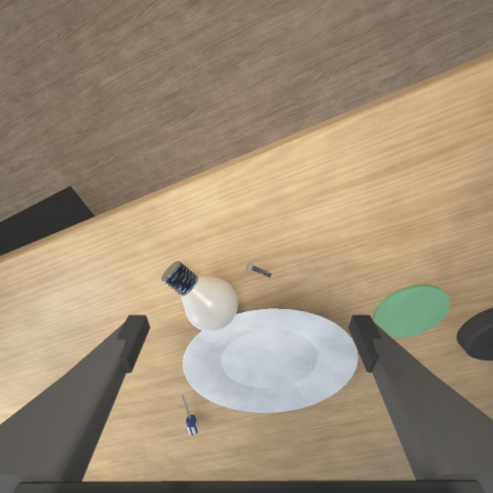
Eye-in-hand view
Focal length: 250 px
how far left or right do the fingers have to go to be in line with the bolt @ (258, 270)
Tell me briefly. Roughly 0.4 inches right.
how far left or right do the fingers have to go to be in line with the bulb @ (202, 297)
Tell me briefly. Roughly 1.8 inches left.
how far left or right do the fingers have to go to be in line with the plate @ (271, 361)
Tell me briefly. Roughly 1.3 inches right.
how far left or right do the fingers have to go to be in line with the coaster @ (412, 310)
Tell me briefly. Roughly 8.1 inches right.
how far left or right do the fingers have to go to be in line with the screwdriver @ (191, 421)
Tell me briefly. Roughly 4.1 inches left.
